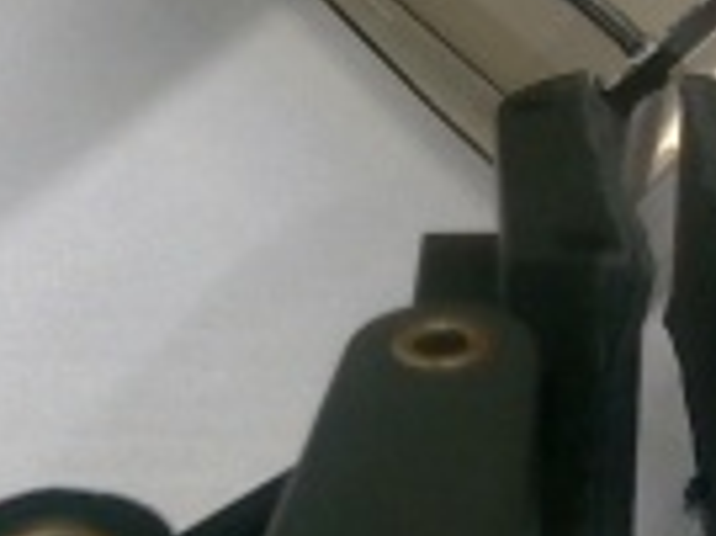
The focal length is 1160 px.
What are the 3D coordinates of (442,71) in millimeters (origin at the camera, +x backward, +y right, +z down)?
(-129, 10, -22)

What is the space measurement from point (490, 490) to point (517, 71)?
0.234 ft

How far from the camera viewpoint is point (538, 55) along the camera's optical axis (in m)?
0.12

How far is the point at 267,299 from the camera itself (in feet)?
0.41

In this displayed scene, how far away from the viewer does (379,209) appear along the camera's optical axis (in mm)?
127

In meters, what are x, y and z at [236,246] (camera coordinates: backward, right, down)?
(-0.128, -0.012, -0.002)

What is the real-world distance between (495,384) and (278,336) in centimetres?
5.7

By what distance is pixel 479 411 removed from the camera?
6.5cm

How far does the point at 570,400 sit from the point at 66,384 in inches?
2.58

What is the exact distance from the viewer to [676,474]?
104 mm

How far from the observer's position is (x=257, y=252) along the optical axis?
127 millimetres

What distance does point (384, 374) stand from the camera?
6.9cm

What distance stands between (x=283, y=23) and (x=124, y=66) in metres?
0.02

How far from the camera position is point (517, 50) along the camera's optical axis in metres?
0.12

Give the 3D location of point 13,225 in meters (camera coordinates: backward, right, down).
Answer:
(-0.132, -0.036, -0.004)

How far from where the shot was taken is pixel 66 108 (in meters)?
0.14
